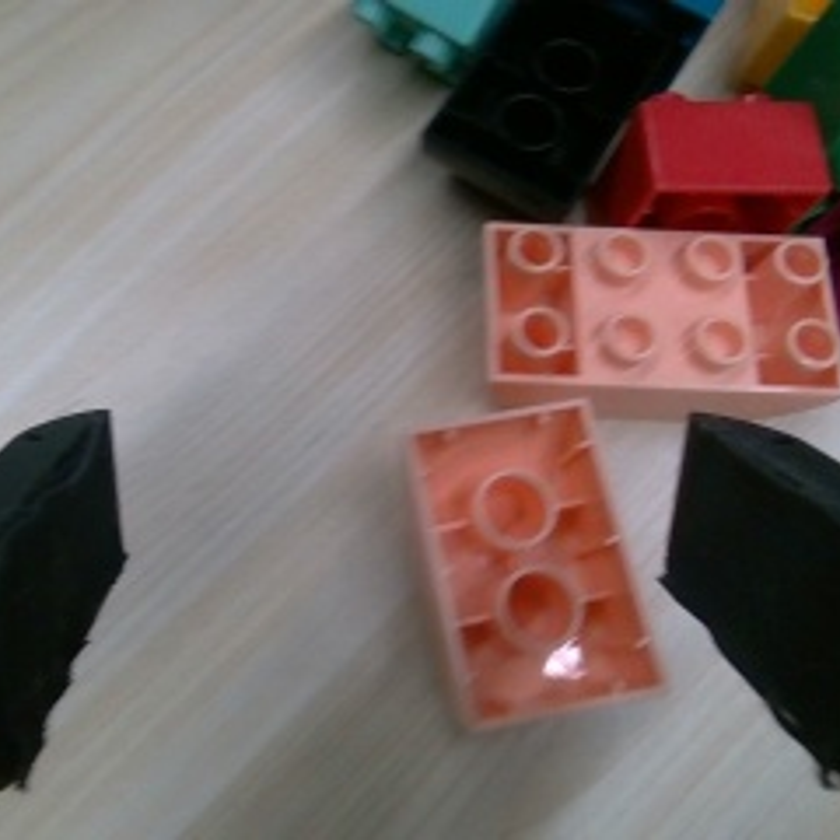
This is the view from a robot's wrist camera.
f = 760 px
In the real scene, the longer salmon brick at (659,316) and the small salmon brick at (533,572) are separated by 0.05 m, point to point.
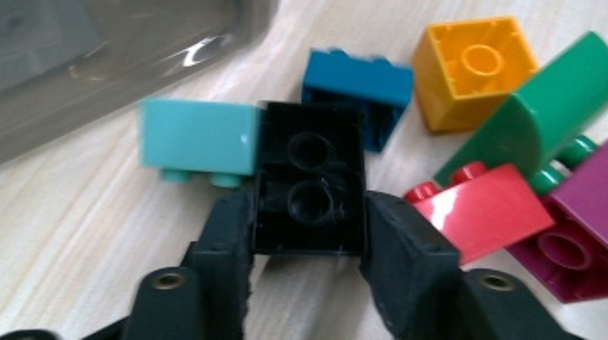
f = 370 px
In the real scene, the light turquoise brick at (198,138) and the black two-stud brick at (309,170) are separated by 0.03 m, point to point.
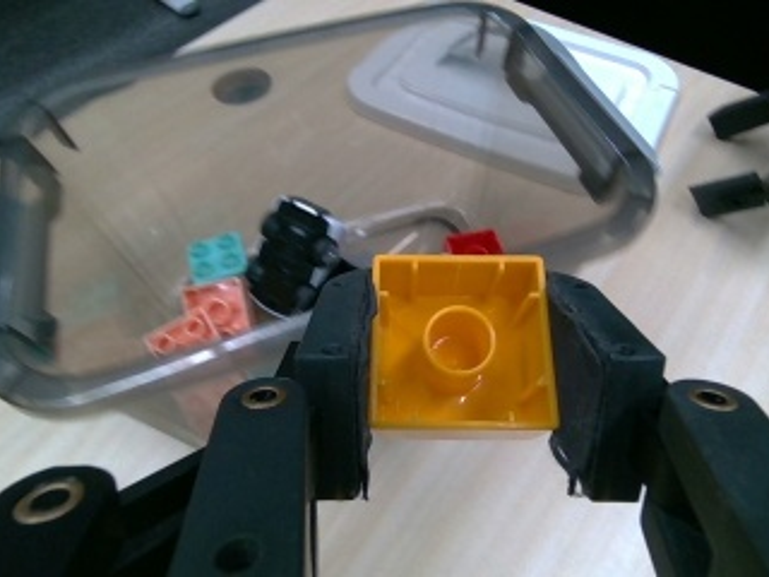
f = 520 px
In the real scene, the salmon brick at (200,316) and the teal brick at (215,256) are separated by 0.05 m, point to point.
